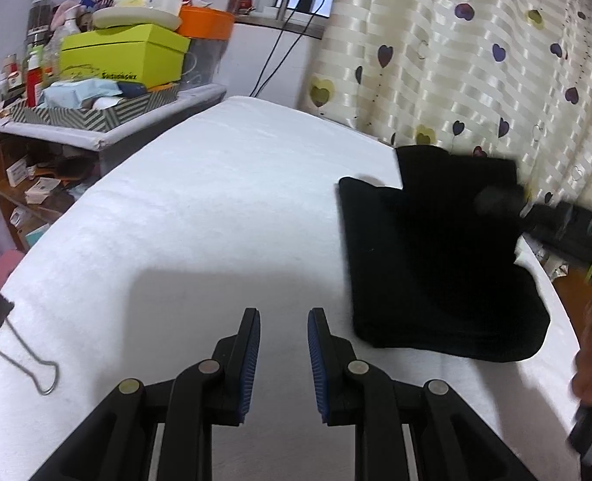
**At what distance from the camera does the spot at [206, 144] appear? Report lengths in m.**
I'd estimate 0.303 m.

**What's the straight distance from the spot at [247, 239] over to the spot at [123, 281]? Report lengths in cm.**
Looks like 9.6 cm.

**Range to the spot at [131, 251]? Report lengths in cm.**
Around 15.8 cm.

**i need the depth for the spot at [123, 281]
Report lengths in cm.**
14.0 cm or so.

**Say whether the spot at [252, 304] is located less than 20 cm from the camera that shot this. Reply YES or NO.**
YES

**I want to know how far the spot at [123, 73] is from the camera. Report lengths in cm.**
Close to 33.5 cm.

